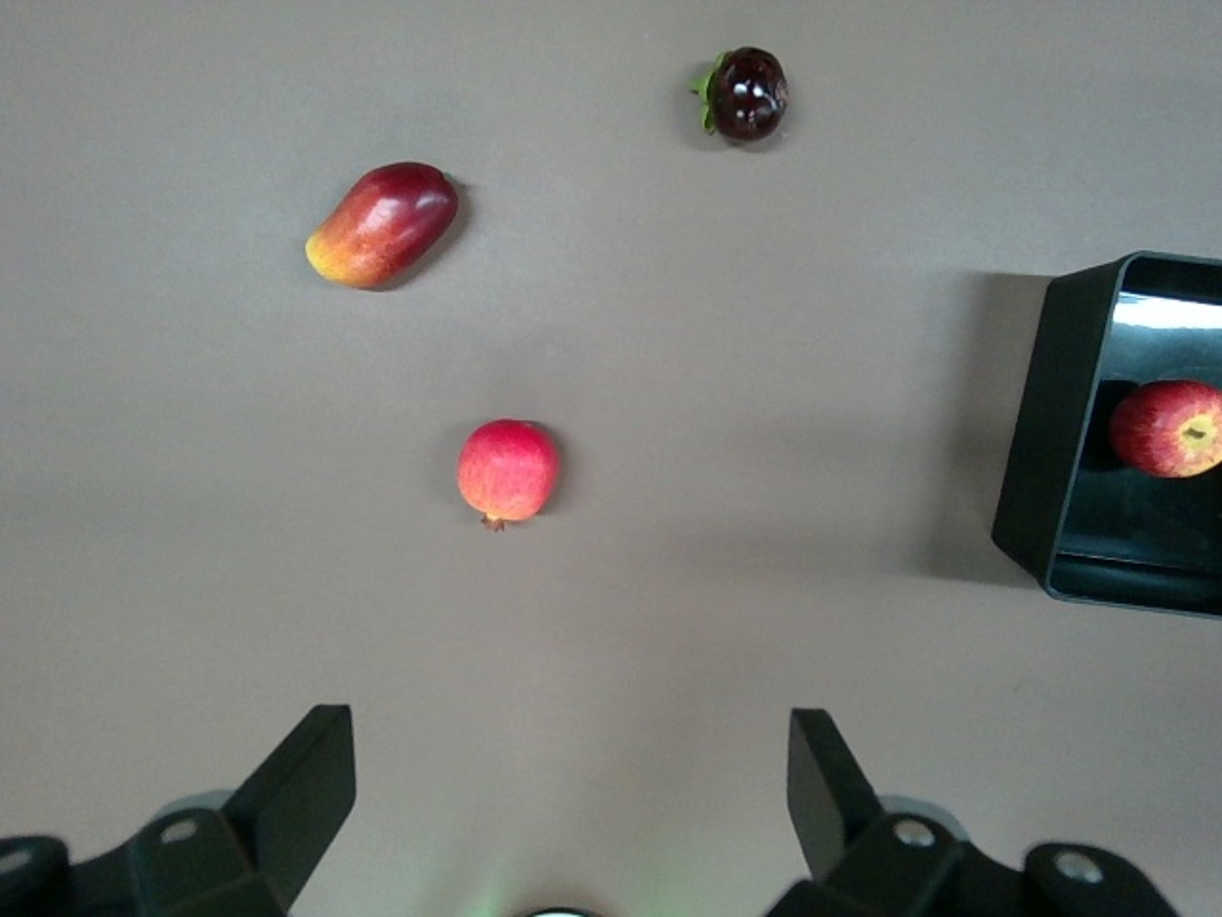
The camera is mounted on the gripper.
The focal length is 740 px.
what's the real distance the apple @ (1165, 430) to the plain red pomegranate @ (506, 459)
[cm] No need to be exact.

48

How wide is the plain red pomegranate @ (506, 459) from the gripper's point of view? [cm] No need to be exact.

8

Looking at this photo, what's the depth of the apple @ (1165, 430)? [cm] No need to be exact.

53

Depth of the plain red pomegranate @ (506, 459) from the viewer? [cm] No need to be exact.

55

